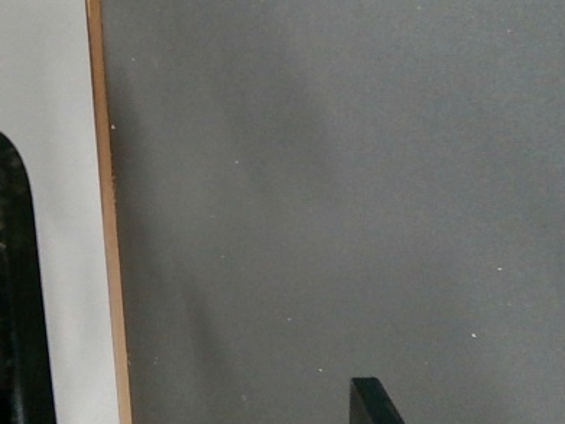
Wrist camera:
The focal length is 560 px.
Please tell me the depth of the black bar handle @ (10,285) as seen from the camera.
Estimated at 0.114 metres.

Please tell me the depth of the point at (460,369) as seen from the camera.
Estimated at 0.262 metres.

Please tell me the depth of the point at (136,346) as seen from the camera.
Estimated at 0.304 metres.

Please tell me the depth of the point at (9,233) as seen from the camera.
Estimated at 0.113 metres.

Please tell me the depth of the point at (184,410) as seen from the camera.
Estimated at 0.302 metres.

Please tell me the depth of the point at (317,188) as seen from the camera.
Estimated at 0.264 metres.

